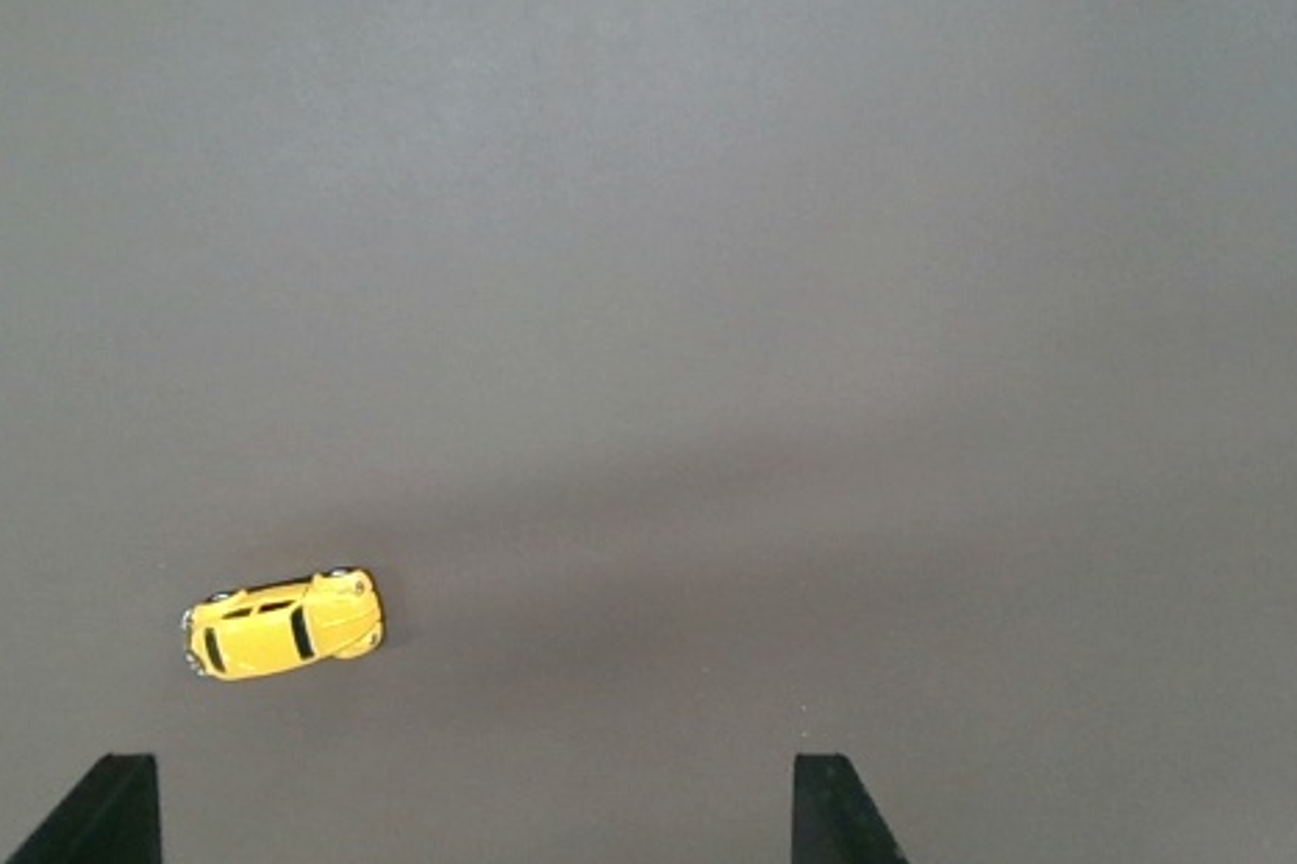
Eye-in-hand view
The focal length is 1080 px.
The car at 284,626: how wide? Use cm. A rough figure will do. 4 centimetres
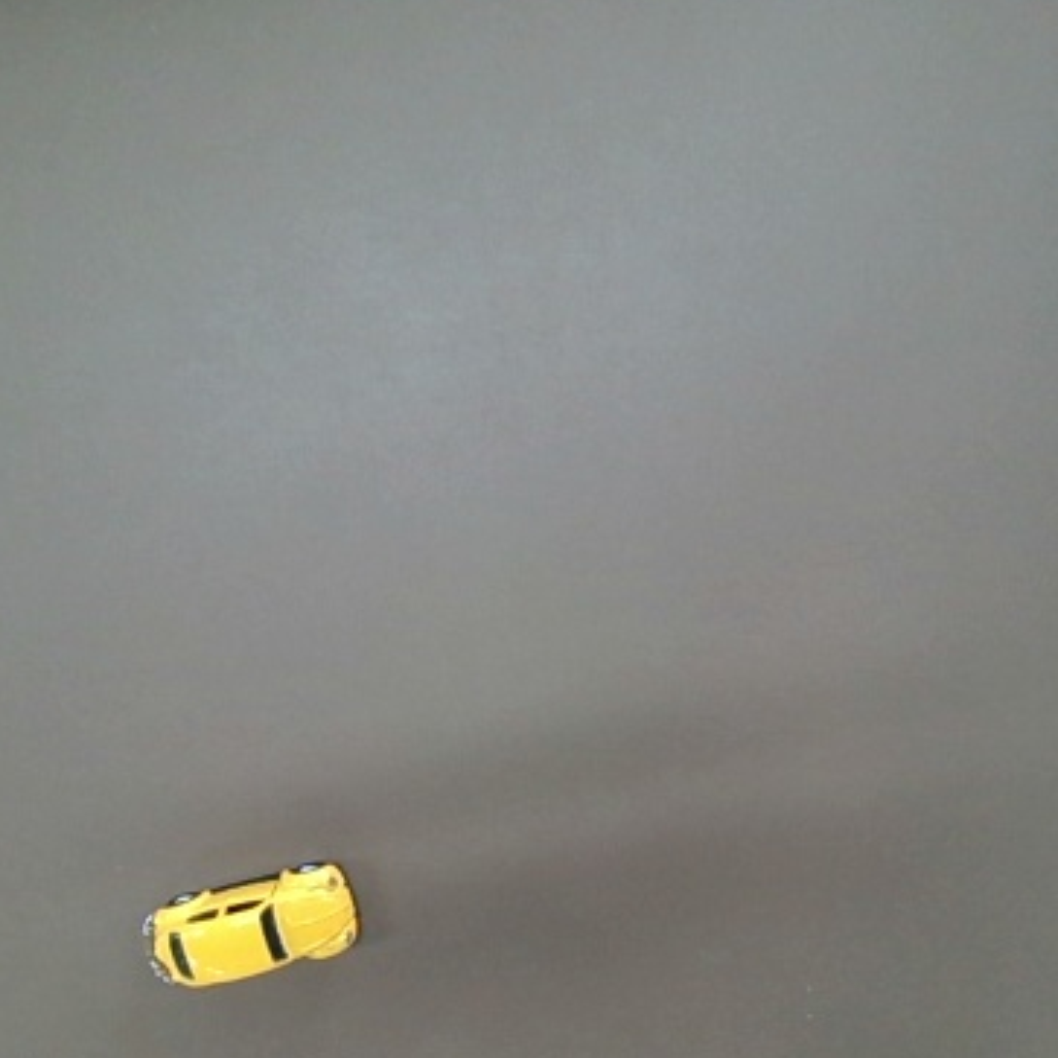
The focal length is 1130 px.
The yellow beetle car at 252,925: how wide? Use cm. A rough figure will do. 5 centimetres
